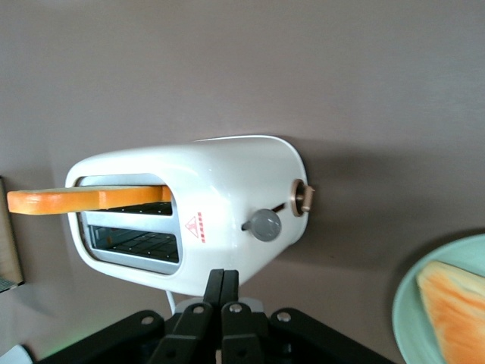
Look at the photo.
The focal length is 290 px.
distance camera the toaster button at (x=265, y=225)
I'd say 20.9 centimetres.

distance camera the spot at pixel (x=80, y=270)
I'd say 62.9 centimetres.

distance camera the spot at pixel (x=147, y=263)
I'd say 26.7 centimetres.

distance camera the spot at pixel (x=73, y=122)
I'd say 55.5 centimetres.

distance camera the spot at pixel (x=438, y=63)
I'd say 26.0 centimetres.

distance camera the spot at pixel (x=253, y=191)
I'd say 23.4 centimetres.

